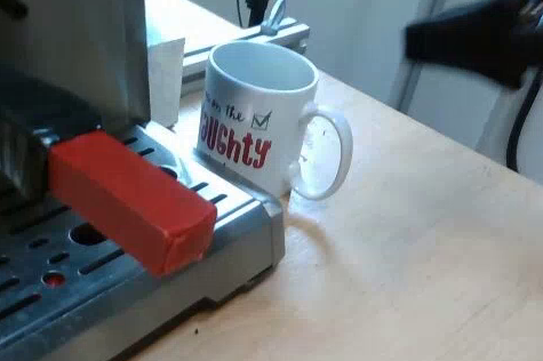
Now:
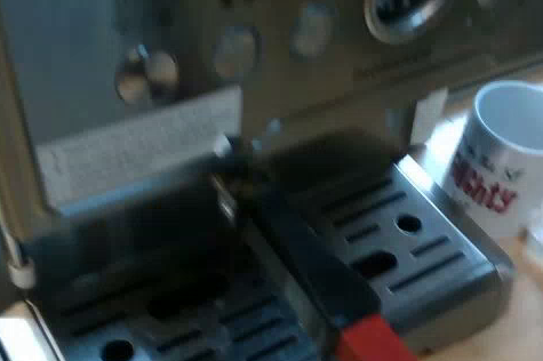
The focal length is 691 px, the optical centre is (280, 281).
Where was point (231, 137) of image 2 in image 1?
out of view
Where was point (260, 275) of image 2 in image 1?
out of view
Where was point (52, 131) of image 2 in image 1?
out of view
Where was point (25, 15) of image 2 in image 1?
out of view
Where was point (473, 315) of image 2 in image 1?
[249, 259]
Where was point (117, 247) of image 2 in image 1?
out of view
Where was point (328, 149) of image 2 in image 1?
hidden
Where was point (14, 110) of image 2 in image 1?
out of view
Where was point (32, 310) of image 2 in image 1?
out of view
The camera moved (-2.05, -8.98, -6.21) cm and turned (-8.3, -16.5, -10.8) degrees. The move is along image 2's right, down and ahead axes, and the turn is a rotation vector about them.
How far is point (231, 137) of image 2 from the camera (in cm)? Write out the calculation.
Match in image 1: out of view, so can't triangulate
Depth ≈ 24.2 cm
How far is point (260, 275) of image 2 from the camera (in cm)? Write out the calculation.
Match in image 1: out of view, so can't triangulate
Depth ≈ 44.0 cm
